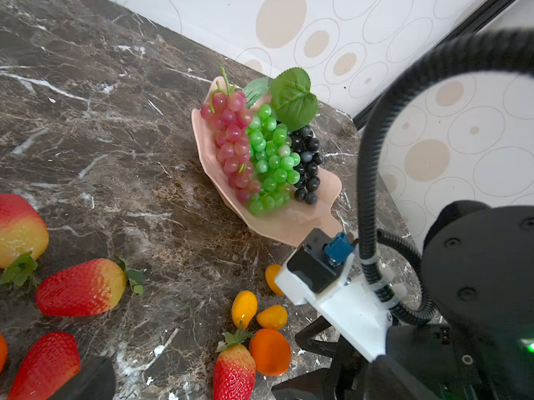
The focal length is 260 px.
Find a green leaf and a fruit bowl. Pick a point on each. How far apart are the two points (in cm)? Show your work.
Green leaf: pixel (293, 100), depth ≈ 37.2 cm
Fruit bowl: pixel (285, 224), depth ≈ 37.1 cm
Difference in the image plane ≈ 16.4 cm
Depth difference = 37.2 - 37.1 = 0.1 cm
Distance = √(difference in the image plane² + depth difference²) = √(16.4² + 0.1²) = 16.4 cm
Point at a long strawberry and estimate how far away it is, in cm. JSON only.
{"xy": [52, 363], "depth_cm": 17.1}
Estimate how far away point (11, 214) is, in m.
0.191
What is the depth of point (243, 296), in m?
0.288
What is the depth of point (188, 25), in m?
0.479
